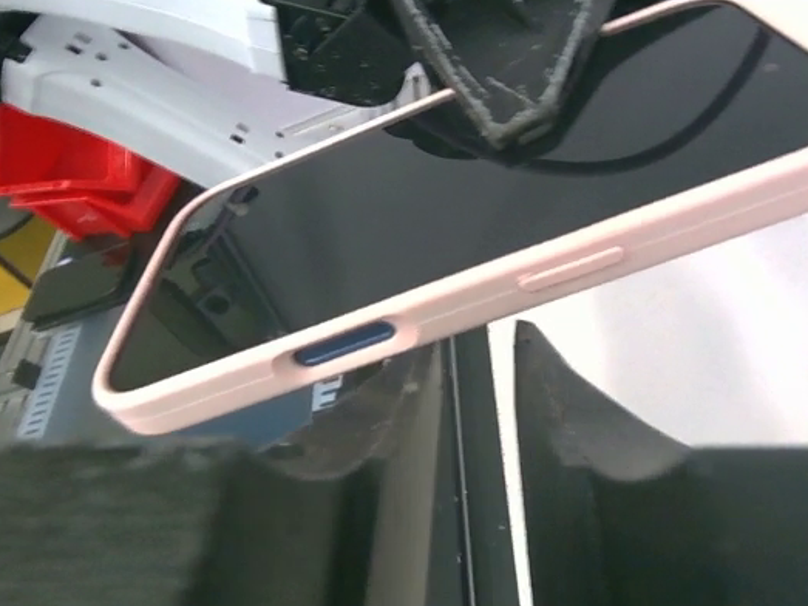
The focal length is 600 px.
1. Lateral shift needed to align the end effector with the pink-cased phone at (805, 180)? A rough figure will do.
2 inches right
